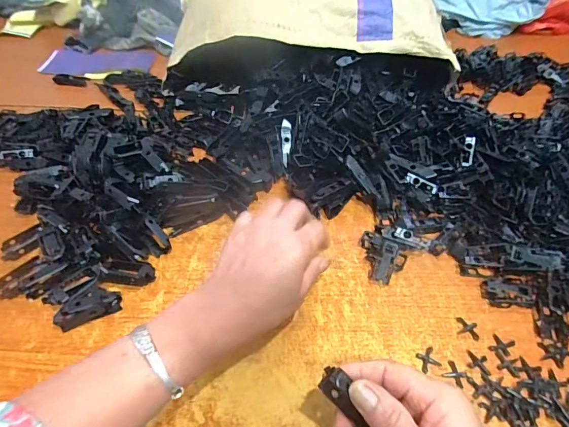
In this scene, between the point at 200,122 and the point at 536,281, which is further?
the point at 200,122

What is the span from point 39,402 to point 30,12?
1037 millimetres

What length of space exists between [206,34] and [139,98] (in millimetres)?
176

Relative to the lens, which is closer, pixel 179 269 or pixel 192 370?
pixel 192 370

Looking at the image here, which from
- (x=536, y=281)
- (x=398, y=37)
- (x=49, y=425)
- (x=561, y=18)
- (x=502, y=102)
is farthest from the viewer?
(x=561, y=18)

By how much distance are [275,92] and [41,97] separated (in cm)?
41.5

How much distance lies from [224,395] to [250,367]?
0.03 meters

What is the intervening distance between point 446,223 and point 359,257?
107 mm

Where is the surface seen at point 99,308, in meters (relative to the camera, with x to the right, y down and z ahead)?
(-0.168, 0.086, 0.349)

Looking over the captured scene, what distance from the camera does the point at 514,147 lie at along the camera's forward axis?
45.6 centimetres

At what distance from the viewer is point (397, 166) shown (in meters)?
0.47

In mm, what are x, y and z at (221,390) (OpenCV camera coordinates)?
(-51, 144, 313)

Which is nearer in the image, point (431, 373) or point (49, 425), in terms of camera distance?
point (49, 425)

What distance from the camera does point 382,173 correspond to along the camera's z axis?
0.47 metres

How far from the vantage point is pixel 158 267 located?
40.4 centimetres

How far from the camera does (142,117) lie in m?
0.61

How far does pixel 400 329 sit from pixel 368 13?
0.45 m

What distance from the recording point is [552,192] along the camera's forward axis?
42.2cm

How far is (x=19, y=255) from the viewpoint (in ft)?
1.33

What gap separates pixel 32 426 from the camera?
21.2cm

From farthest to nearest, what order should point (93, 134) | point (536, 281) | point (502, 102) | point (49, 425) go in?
point (502, 102), point (93, 134), point (536, 281), point (49, 425)

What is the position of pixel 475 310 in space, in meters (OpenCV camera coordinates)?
(0.181, 0.092, 0.365)

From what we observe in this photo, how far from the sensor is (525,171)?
0.45 metres
